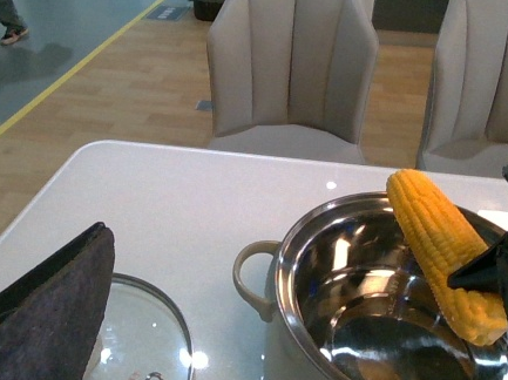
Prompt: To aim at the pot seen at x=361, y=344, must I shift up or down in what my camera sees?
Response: Down.

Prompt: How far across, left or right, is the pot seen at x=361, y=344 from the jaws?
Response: 87 mm to the right.

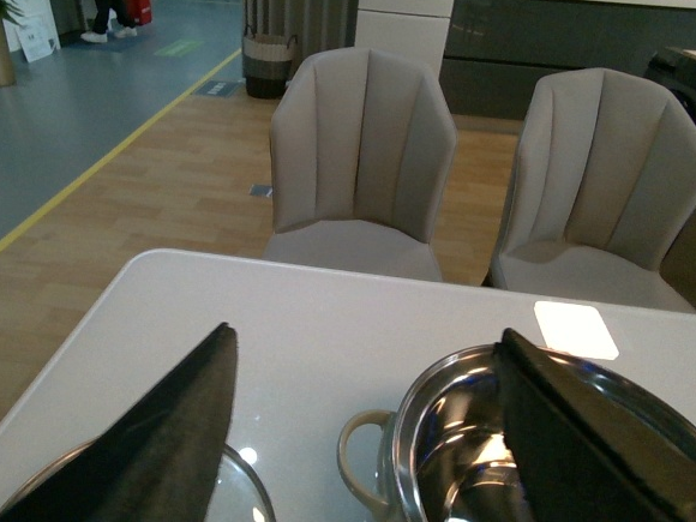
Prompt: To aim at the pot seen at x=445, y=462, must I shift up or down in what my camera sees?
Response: Down.

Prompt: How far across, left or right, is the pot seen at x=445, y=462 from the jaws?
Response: 95 mm to the right.

